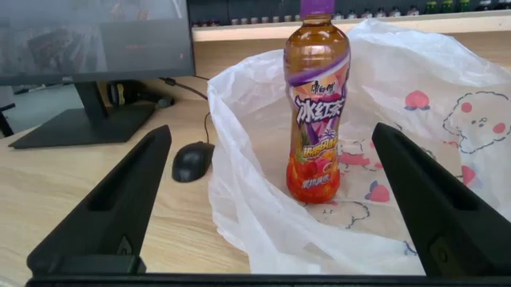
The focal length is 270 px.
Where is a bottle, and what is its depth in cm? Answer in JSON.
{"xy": [316, 74], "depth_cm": 23.3}
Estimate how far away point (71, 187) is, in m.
0.388
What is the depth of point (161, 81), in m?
0.662
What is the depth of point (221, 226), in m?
0.267
